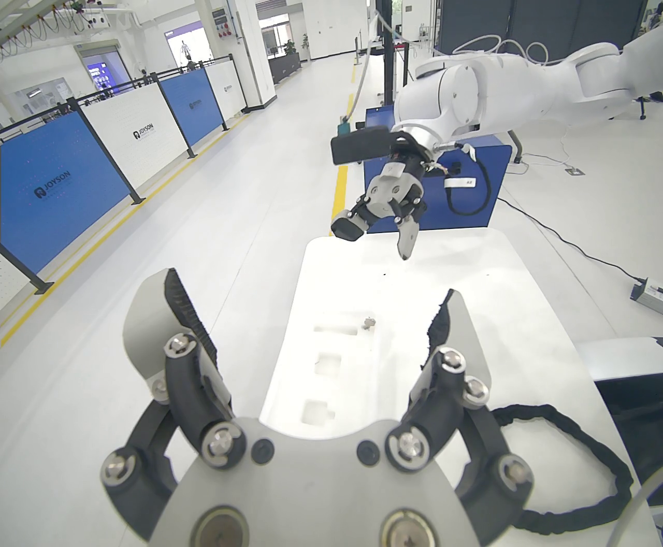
From the camera's point of view, which is nearer: the spot at (47, 261) or the spot at (380, 385)? Tell me briefly. Answer: That would be the spot at (380, 385).
How far from the camera would you say the worktop at (491, 310) is in m? A rough figure will do. Tell me briefly. Answer: I'd say 0.5 m.
farther from camera: the tray at (362, 384) or the key at (368, 324)? Tell me briefly. Answer: The key.
How far is the spot at (127, 201) from me, looking through this camera in m? A rough figure will do. Tell me briefly. Answer: Close to 3.0 m.
Is it the case that the spot at (280, 18) lies farther from the camera than the spot at (506, 191)? (yes/no) Answer: Yes
